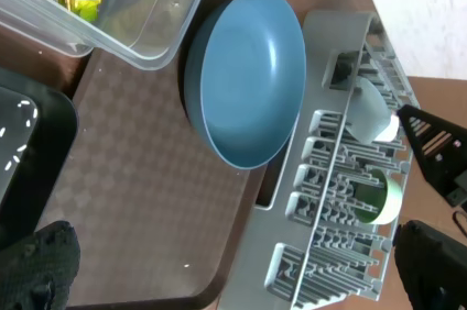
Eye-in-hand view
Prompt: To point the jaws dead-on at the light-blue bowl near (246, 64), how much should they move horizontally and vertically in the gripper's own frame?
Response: Right by 0.014 metres, then down by 0.069 metres

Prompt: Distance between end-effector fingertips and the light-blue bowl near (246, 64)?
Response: Approximately 0.365 metres

